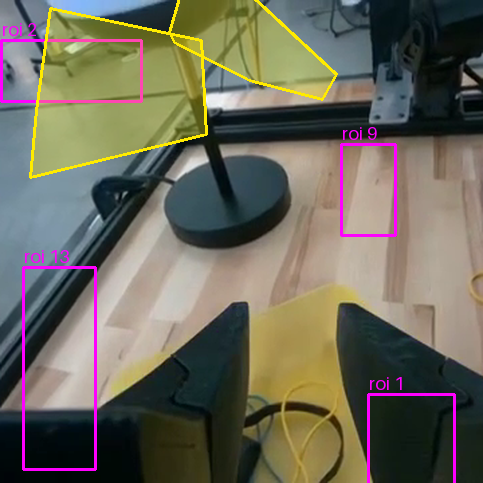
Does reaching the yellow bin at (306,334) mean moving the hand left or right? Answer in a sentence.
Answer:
Pretty sure it's right.
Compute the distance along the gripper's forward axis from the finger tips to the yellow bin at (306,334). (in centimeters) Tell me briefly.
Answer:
About 20.8cm along the axis.
